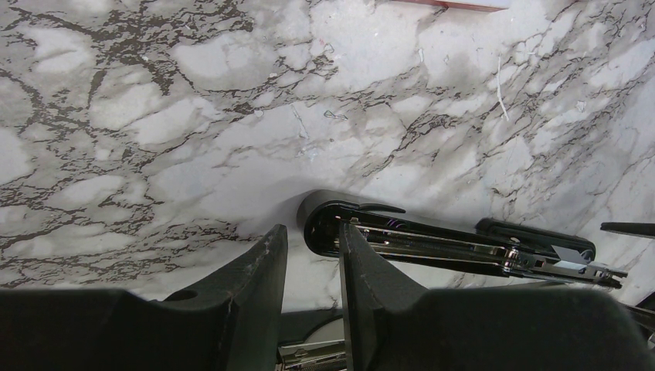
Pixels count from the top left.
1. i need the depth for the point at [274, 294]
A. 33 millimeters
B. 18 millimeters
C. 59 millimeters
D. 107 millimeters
D.
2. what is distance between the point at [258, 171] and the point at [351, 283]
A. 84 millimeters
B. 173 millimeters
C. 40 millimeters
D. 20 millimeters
A.
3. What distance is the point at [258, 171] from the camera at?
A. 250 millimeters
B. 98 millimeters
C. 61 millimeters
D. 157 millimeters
D.
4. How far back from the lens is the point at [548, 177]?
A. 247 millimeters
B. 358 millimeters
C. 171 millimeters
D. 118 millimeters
A.
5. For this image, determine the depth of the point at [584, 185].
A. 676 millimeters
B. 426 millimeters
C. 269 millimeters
C.
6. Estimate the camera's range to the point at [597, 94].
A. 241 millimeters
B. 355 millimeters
A.
